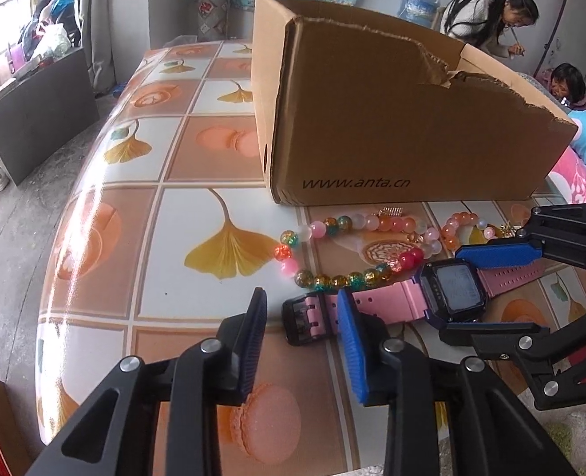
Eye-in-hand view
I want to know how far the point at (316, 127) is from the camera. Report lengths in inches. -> 5 inches
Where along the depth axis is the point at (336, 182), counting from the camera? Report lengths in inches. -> 6 inches
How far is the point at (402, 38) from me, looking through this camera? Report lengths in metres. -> 0.09 metres
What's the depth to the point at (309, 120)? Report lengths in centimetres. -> 12 centimetres
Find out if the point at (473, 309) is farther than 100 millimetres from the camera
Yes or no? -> yes
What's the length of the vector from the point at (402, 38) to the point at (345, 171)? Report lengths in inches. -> 3 inches
